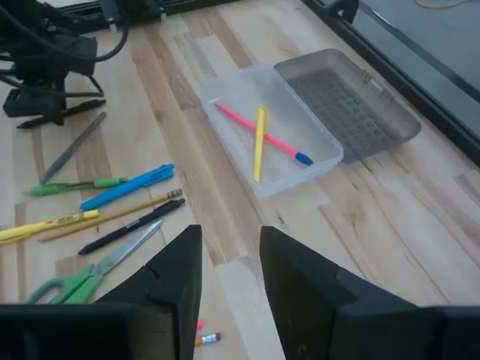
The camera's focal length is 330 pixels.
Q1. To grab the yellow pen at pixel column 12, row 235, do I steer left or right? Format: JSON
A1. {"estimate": "left"}

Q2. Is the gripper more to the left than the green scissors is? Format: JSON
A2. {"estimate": false}

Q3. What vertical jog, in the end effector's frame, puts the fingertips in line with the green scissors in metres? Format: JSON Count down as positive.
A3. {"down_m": 0.184}

